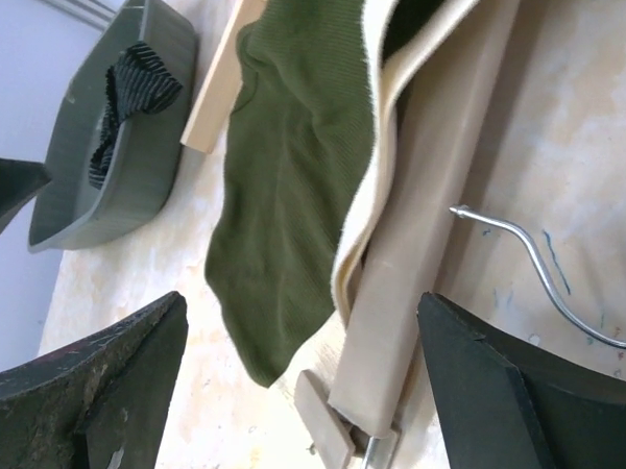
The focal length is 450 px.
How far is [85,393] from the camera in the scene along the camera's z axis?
0.265 ft

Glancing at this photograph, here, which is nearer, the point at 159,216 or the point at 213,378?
the point at 213,378

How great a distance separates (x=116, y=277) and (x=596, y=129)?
47.3cm

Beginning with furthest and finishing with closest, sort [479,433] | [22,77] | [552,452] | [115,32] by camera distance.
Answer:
[22,77] → [115,32] → [479,433] → [552,452]

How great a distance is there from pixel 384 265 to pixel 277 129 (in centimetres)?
15.6

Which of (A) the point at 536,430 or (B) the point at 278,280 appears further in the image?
(B) the point at 278,280

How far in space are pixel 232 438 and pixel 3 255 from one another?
0.620 metres

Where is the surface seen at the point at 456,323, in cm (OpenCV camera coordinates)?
(3.6, 2.3, 11.3)

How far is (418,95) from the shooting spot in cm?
16.6

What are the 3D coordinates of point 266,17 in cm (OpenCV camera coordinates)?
(-2.4, -11.0, 23.0)

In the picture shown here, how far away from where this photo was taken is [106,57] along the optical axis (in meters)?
0.577

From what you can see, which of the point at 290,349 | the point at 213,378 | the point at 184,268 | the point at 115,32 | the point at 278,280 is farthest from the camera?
the point at 115,32

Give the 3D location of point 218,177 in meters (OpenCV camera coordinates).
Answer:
(-0.076, -0.045, 0.364)

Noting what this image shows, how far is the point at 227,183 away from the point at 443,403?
0.784ft

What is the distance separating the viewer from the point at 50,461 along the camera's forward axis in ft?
0.231

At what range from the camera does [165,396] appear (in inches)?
4.94

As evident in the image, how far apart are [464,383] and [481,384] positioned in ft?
0.036

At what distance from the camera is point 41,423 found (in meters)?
0.068

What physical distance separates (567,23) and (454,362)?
14.2cm

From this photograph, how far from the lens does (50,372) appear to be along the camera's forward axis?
0.081 meters

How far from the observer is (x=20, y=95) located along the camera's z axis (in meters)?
0.714

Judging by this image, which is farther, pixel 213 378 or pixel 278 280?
pixel 213 378

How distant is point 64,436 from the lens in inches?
2.93
